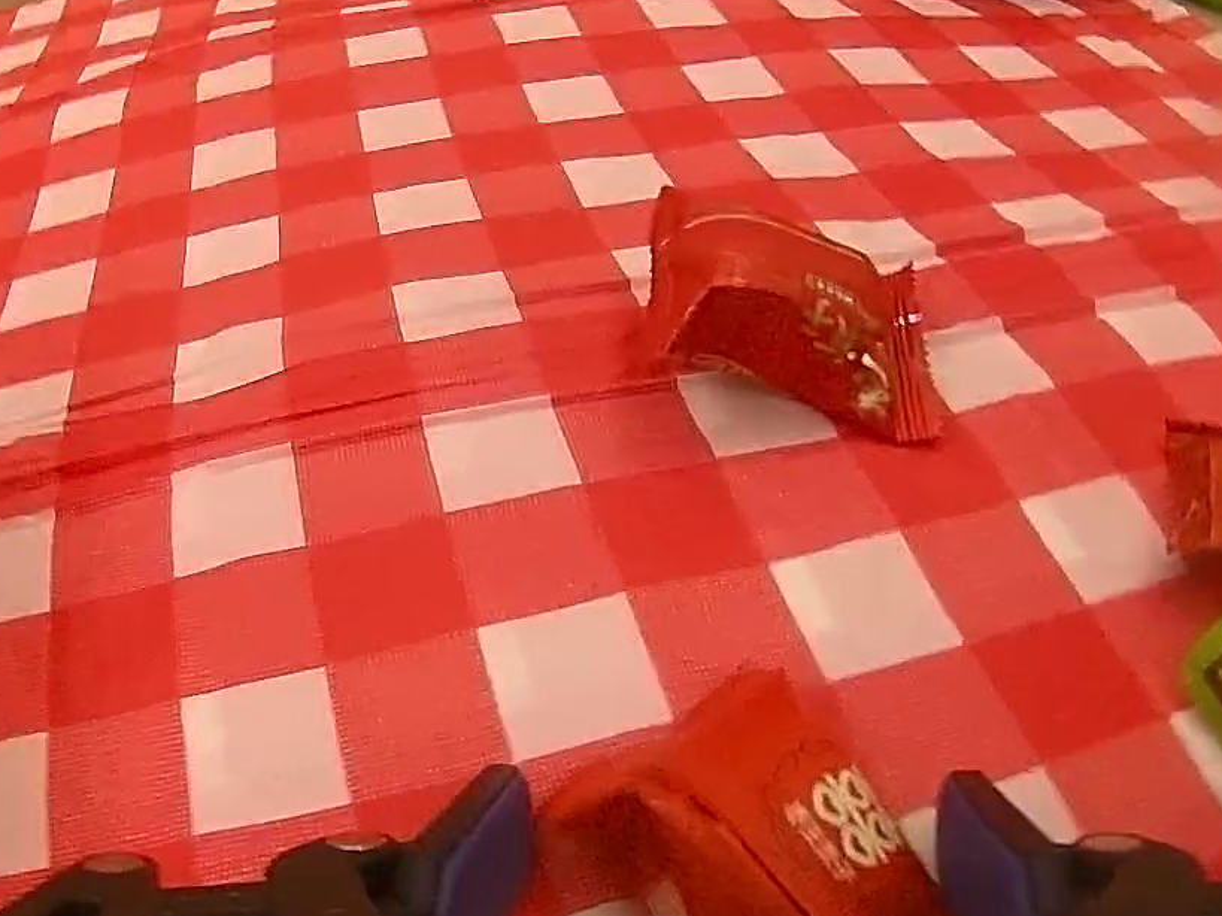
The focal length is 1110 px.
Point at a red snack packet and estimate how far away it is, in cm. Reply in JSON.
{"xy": [761, 294], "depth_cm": 21.4}
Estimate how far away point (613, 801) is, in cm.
15.4
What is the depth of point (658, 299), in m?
0.222
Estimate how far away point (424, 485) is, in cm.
21.3
